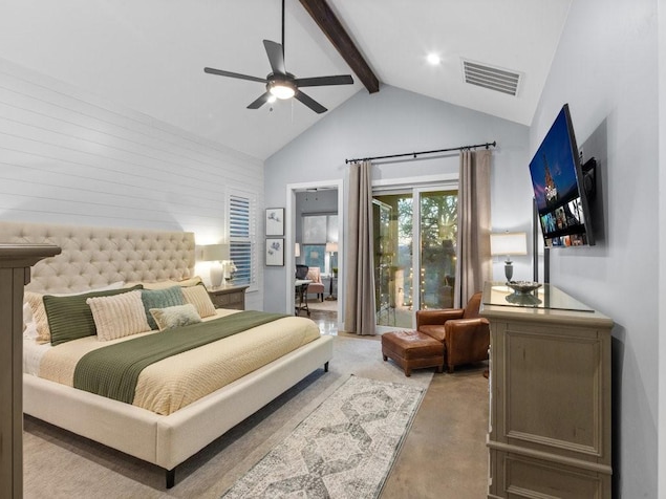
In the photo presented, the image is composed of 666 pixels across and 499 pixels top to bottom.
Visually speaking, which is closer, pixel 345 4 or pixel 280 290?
pixel 345 4

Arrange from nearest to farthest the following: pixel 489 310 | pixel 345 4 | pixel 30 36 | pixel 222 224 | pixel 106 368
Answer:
pixel 489 310, pixel 106 368, pixel 30 36, pixel 345 4, pixel 222 224

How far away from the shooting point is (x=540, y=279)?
3.79 meters

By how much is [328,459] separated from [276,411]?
764 mm

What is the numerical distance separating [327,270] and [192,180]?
516 cm

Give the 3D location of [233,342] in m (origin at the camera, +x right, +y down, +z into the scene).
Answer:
(-0.78, 0.72, 2.68)

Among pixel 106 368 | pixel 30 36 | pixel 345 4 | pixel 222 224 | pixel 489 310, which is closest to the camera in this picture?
pixel 489 310

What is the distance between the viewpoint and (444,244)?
487 cm

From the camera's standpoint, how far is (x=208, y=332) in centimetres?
289

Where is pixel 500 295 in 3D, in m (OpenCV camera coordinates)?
(1.14, 0.31, 2.35)

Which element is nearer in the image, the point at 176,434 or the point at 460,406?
the point at 176,434

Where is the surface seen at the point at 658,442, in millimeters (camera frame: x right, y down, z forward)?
(1081, 643, 1145)

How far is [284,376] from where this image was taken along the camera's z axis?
9.40 ft

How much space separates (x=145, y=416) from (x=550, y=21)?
368 cm

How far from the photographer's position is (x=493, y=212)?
4454 millimetres

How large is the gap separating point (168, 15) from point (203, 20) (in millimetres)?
315

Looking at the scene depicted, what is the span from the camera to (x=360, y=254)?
5117 mm

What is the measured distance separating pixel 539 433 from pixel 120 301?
3.12 metres

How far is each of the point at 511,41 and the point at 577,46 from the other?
806 millimetres

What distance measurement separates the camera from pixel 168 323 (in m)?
3.09

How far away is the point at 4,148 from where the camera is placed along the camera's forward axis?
112 inches

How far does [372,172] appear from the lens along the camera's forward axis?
17.1 ft

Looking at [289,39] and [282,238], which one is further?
[282,238]
